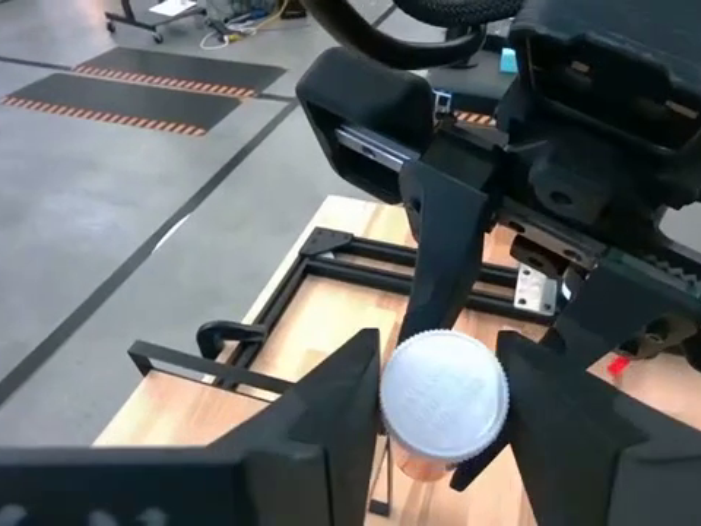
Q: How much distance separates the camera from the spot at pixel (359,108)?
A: Approximately 14.9 cm
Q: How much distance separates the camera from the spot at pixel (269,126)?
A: Approximately 275.1 cm
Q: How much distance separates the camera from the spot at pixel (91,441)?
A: Approximately 141.6 cm
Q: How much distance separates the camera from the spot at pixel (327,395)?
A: Approximately 7.2 cm
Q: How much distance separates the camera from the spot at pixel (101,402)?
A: Approximately 150.7 cm
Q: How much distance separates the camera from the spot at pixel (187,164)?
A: Approximately 248.6 cm
